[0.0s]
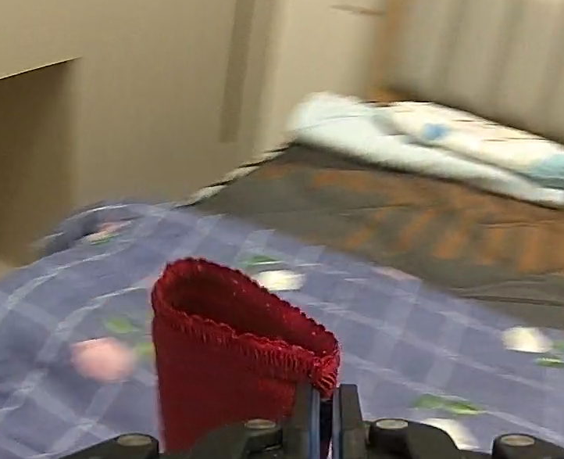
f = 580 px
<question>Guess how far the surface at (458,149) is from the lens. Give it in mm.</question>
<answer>1208</answer>
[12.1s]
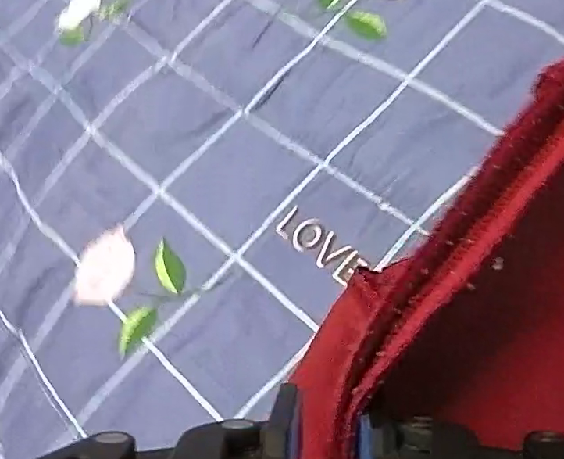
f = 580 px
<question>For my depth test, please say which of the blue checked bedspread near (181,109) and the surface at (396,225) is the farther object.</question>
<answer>blue checked bedspread near (181,109)</answer>
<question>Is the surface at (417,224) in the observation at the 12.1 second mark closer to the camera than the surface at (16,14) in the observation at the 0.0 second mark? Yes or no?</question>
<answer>Yes</answer>
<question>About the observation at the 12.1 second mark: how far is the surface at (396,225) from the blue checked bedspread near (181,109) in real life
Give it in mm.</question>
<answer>155</answer>
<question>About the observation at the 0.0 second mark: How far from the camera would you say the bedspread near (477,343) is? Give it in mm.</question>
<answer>635</answer>
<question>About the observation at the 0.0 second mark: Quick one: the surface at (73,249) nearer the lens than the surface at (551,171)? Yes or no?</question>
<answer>Yes</answer>
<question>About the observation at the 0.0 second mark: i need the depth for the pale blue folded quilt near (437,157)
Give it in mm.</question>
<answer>1198</answer>
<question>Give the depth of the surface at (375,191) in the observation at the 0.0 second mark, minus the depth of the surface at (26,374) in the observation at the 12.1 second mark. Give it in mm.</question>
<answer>755</answer>
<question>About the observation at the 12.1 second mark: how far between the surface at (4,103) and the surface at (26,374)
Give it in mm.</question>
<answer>215</answer>
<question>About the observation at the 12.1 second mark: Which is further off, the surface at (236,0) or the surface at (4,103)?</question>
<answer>surface at (4,103)</answer>
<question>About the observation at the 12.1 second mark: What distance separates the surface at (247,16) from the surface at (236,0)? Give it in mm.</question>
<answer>18</answer>
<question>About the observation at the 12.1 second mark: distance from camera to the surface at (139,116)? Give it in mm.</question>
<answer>357</answer>
